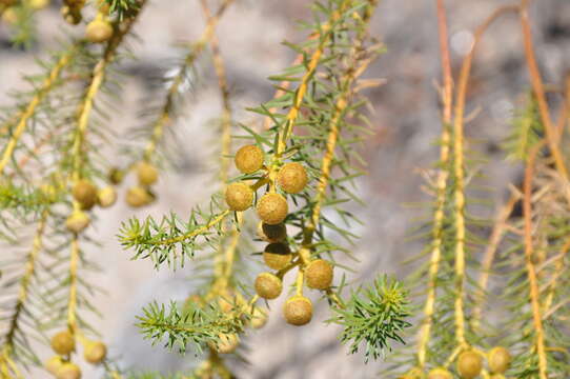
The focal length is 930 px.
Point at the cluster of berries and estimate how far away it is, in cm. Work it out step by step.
Position in the image: (278, 232)
Edge pixels: (250, 145), (305, 322)
Apparent span = √((305 − 250)² + (322 − 145)²) = 185 px
True span ≈ 3.8 cm
Distance = focal length × true span ÷ apparent span = 930 × 3.8 ÷ 185 = 19.1 cm
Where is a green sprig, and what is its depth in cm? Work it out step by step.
Position in the image: (373, 317)
Edge pixels: (349, 348), (400, 284)
Apparent span = √((400 − 349)² + (348 − 284)²) = 82 px
True span ≈ 1.7 cm
Distance = focal length × true span ÷ apparent span = 930 × 1.7 ÷ 82 = 19.3 cm
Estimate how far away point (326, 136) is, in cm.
23.3
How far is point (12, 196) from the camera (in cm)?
23.7
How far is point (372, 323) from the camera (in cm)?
19.2
